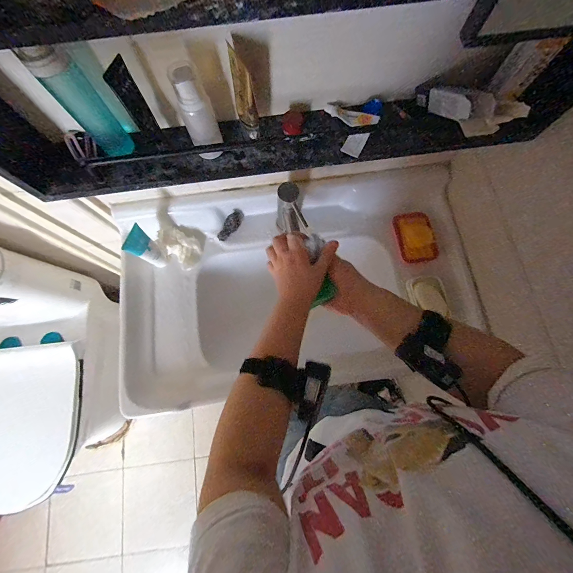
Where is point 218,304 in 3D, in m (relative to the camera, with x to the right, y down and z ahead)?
(-0.170, 0.042, 0.740)

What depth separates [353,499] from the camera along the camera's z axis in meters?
0.26

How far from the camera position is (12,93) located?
367 millimetres

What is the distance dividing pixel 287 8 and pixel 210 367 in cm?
66.3

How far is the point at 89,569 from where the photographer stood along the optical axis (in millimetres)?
1364

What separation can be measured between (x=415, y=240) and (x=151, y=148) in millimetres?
611

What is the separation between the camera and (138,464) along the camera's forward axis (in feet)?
4.56

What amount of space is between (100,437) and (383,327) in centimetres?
146.8

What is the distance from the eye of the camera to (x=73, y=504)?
132.3 centimetres

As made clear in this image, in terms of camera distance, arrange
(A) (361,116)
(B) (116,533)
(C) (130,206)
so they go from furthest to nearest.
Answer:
(B) (116,533) > (C) (130,206) > (A) (361,116)

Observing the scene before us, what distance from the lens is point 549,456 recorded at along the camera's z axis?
0.22 meters

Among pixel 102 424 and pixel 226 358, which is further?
pixel 102 424

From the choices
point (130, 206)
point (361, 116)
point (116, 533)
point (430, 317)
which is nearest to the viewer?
point (430, 317)

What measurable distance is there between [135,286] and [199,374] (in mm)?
263

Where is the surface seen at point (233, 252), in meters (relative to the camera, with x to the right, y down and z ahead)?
(-0.135, -0.092, 0.747)

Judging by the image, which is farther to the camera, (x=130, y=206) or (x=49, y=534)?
(x=49, y=534)

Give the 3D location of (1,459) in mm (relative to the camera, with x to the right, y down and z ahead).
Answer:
(-880, 527, 944)

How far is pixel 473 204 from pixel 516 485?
1.963ft

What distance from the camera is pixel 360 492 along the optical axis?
26.5 centimetres

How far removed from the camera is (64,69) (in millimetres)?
322

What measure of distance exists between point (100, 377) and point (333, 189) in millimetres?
1165

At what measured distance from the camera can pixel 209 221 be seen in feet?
2.42

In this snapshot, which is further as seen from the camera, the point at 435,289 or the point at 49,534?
the point at 49,534
